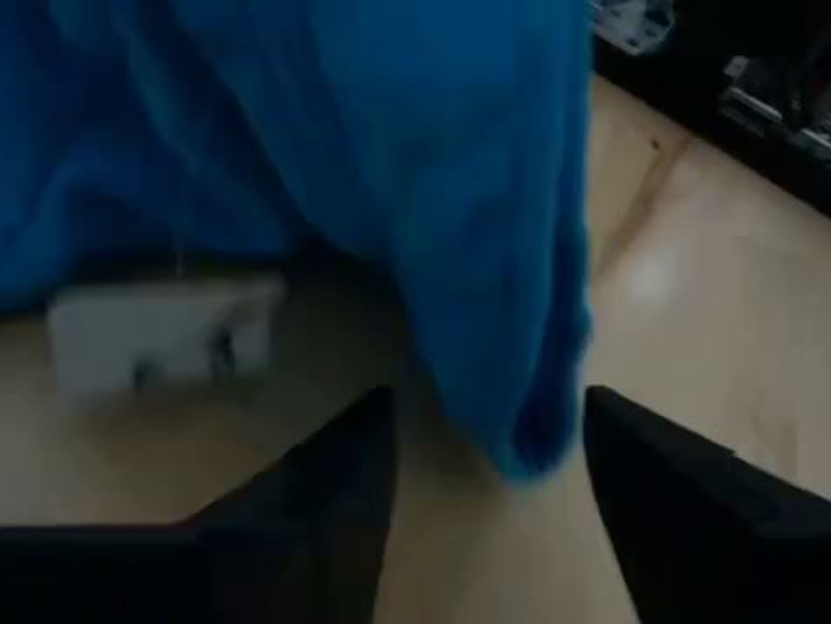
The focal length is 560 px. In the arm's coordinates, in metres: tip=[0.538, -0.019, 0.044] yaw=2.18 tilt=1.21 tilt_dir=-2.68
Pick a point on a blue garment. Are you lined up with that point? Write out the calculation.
Blue garment: pixel (366, 122)
Spot straight below the gripper: (495, 423)
Offset right in the image ≈ -0.040 m
Offset up in the image ≈ 0.019 m
Image right, in the arm's axes = (cos(yaw), sin(yaw)) = (cos(2.18), sin(2.18)) = (-0.572, 0.820)
Image up, in the arm's axes = (-sin(yaw), cos(yaw)) = (-0.820, -0.572)
Move = offset right × image right + offset up × image up = -0.040 × (-0.572, 0.820) + 0.019 × (-0.820, -0.572) = (0.007, -0.044) m
New position = tip + move = (0.538, -0.019) + (0.007, -0.044) = (0.545, -0.063) m
Distance to move = √(0.007² + (-0.044)²) = 0.045 m
Lined up (within 0.02 m)? 0.045 ≥ 0.02, so no
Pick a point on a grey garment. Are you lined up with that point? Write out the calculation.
Grey garment: pixel (636, 25)
Spot straight below the gripper: (495, 423)
Offset right in the image ≈ 0.107 m
Offset up in the image ≈ 0.328 m
Image right, in the arm's axes = (cos(yaw), sin(yaw)) = (cos(2.18), sin(2.18)) = (-0.572, 0.820)
Image up, in the arm's axes = (-sin(yaw), cos(yaw)) = (-0.820, -0.572)
Move = offset right × image right + offset up × image up = 0.107 × (-0.572, 0.820) + 0.328 × (-0.820, -0.572) = (-0.330, -0.100) m
New position = tip + move = (0.538, -0.019) + (-0.330, -0.100) = (0.208, -0.119) m
Distance to move = √((-0.330)² + (-0.100)²) = 0.345 m
Lined up (within 0.02 m)? 0.345 ≥ 0.02, so no
